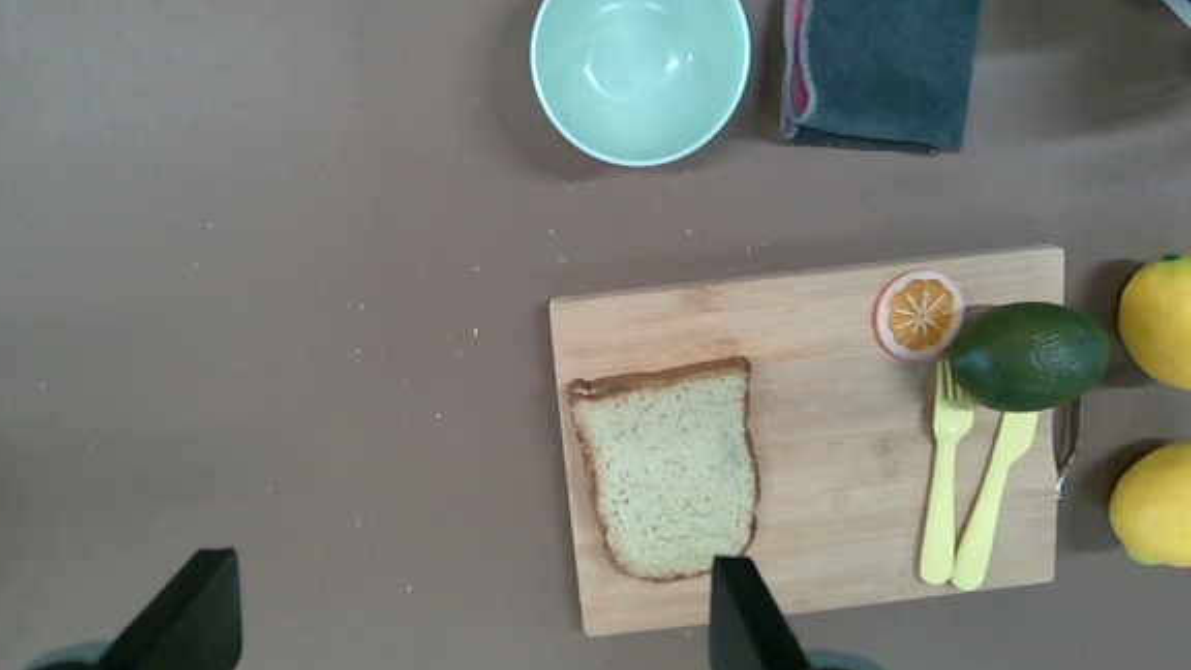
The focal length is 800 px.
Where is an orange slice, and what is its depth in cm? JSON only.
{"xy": [923, 305], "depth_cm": 50.2}
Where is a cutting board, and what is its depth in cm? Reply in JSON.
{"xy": [840, 412], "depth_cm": 51.9}
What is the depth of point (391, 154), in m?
0.494
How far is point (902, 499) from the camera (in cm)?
53.3
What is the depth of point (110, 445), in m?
0.527
